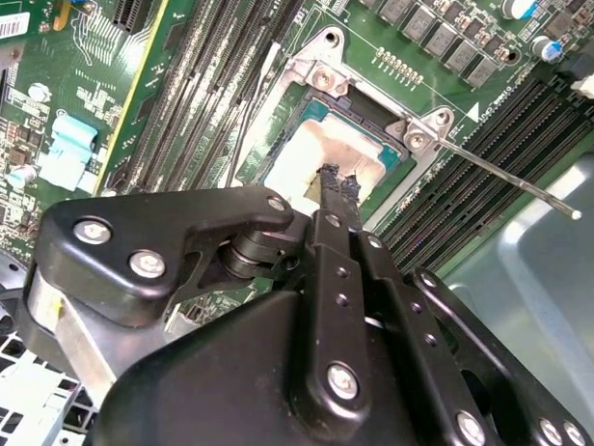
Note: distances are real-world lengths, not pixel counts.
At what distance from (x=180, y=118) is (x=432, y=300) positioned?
0.122 m

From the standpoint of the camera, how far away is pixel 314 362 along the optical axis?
2.47 inches

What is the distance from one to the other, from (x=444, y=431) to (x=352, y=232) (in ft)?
0.239

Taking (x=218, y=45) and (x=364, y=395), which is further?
(x=218, y=45)

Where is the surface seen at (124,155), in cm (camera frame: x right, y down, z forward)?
(-7.1, -2.8, 15.7)

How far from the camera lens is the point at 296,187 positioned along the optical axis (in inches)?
6.75

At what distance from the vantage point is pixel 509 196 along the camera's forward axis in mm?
173

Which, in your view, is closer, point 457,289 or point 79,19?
point 79,19

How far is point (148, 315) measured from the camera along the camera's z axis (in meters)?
0.069

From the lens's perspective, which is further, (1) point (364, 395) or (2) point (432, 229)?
(2) point (432, 229)

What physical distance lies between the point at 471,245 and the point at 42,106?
0.209 metres

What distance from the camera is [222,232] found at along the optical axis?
0.096 m

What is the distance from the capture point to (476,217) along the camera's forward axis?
0.600 feet

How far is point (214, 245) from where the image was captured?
99 mm

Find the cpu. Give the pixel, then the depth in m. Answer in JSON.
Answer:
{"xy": [296, 156], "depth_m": 0.163}

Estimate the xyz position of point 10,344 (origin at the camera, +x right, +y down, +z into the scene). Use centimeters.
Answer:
(-18.2, 7.7, 24.2)

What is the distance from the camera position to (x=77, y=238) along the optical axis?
66mm

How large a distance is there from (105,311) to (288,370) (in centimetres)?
3.4
